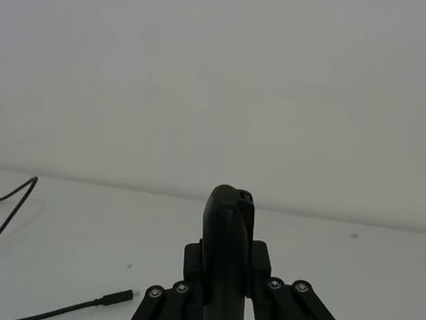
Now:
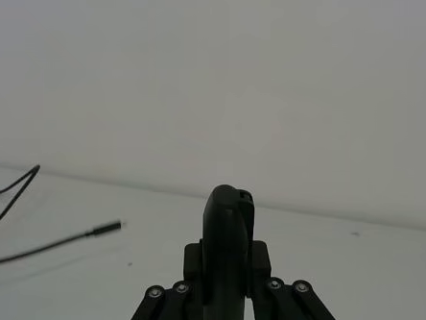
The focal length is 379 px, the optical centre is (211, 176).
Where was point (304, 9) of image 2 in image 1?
[303, 13]
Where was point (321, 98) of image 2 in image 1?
[321, 101]
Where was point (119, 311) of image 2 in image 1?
[122, 314]
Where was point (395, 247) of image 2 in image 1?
[395, 248]
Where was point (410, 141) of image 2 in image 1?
[409, 143]
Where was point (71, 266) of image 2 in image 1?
[74, 270]
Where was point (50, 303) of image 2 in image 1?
[53, 306]
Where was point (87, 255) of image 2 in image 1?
[90, 258]
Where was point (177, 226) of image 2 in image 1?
[179, 229]
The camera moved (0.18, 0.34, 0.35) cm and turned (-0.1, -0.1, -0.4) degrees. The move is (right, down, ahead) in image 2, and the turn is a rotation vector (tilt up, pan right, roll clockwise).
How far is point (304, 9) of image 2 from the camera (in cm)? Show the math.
Match in image 1: (303, 13)
Lens distortion: small
Corrected for the turn = (303, 13) rotated by (0.1, 0.1, 0.4) degrees = (305, 13)
Shift in y = 13 - 9 = 4 px, too small to triangulate
Depth ≈ 46.2 cm
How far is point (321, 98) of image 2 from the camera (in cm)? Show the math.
Match in image 1: (321, 101)
Lens distortion: small
Corrected for the turn = (321, 101) rotated by (0.1, 0.1, 0.4) degrees = (322, 101)
Shift in y = 101 - 98 = 3 px, too small to triangulate
Depth ≈ 51.0 cm
